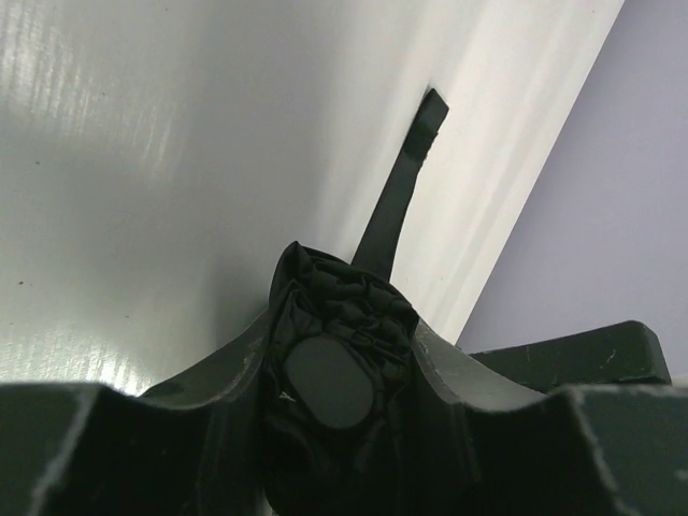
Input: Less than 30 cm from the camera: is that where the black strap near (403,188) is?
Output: Yes.
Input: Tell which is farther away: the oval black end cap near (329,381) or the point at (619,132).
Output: The point at (619,132).
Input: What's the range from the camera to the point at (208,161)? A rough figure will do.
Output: 12 cm.
